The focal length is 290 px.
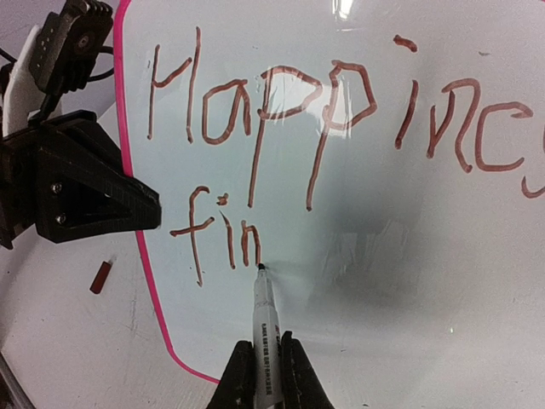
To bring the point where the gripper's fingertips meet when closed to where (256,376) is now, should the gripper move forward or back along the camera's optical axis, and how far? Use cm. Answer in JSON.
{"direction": "back", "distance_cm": 1.9}

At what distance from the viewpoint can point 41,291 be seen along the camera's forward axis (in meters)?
0.32

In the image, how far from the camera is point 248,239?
0.14 meters

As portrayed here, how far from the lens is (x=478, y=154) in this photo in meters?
0.09

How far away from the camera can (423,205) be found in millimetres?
106

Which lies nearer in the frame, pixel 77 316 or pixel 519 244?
pixel 519 244

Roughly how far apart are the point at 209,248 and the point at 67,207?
9.0 cm

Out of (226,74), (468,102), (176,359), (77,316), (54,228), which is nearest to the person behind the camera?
(468,102)

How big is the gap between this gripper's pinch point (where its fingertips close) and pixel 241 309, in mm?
72

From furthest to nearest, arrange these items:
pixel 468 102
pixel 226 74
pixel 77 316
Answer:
pixel 77 316
pixel 226 74
pixel 468 102

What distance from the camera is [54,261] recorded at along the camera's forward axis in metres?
0.35

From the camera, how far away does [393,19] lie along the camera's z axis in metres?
0.08

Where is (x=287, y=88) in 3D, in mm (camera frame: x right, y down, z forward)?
(8, -45, 106)

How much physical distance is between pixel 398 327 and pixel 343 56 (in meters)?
0.13

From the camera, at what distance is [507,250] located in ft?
0.33

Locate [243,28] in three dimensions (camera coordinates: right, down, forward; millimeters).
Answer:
(-9, -69, 100)

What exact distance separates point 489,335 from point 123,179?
218mm

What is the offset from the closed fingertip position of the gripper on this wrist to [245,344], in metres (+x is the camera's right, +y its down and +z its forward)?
(-0.009, -0.006, -0.006)

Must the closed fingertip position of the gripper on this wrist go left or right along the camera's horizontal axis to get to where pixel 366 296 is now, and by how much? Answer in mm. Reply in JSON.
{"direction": "right", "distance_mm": 46}

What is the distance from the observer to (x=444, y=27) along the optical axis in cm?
7.7

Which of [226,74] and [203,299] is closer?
[226,74]

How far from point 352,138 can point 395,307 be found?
0.278 ft

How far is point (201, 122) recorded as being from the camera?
12.3cm

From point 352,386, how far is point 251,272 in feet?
0.36

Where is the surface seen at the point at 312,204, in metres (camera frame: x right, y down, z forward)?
(0.019, 0.000, 0.123)

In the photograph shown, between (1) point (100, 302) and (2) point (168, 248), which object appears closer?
(2) point (168, 248)

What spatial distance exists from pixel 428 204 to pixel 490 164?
0.03 metres
